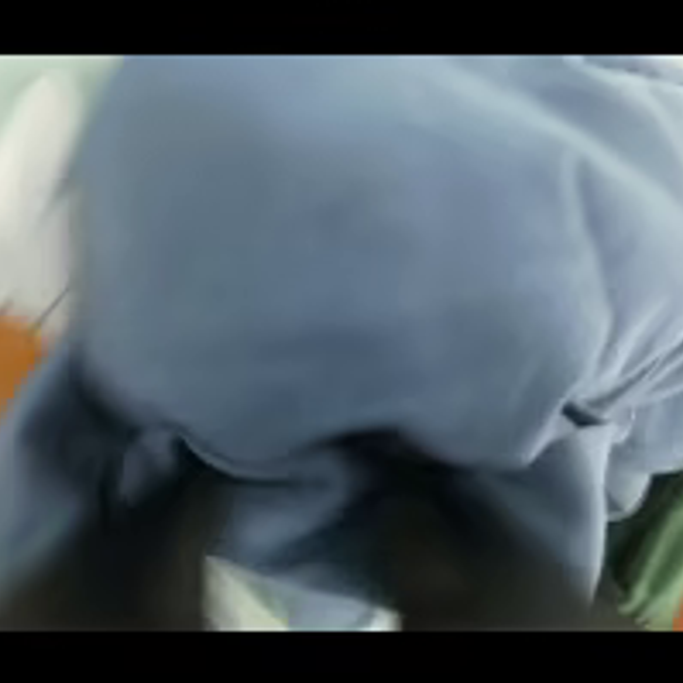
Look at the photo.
Any idea how far the surface at (8, 200) is from the surface at (66, 84)? 1 inch.
Any idea how far the surface at (56, 300) is from the surface at (36, 80)? 2 inches.
Any idea how far the surface at (12, 348) is from the surface at (73, 108)? 2 inches.
How far into the scene is the surface at (12, 348), counting from the camera? 6 inches.
Judge whether the surface at (56, 300) lies more than 4 inches away from the camera. Answer yes or no. Yes.
In this photo, does the surface at (8, 200) lie less than 4.4 inches from the point the shot was taken from? Answer yes or no. No.
